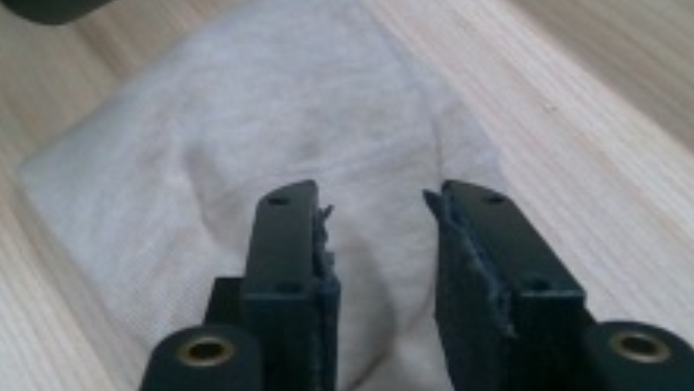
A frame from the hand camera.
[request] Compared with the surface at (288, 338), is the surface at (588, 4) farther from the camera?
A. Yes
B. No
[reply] A
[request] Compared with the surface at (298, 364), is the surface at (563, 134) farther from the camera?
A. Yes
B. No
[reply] A
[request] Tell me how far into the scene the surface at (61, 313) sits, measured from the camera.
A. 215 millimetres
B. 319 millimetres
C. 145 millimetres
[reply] C
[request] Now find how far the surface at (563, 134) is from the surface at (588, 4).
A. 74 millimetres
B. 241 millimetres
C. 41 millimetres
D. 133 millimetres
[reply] C
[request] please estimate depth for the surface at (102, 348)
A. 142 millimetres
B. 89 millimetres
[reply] A
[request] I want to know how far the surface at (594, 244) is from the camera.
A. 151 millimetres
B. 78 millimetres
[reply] A
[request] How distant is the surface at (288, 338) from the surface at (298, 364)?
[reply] 3 millimetres
